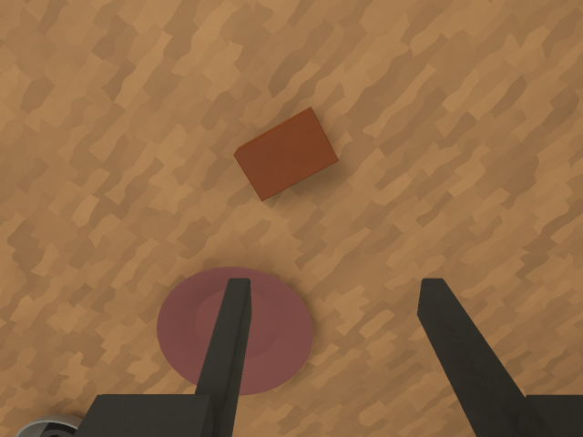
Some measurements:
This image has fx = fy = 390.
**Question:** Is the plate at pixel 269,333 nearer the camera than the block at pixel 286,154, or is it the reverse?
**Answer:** the block

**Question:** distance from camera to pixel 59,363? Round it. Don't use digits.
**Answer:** forty-six centimetres

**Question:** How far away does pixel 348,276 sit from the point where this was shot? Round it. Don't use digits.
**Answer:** forty-two centimetres

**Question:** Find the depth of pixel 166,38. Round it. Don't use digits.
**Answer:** thirty-three centimetres

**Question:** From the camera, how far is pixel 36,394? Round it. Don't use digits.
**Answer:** forty-eight centimetres

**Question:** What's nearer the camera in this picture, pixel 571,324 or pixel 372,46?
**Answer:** pixel 372,46

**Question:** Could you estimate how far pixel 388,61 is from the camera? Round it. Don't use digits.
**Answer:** thirty-four centimetres

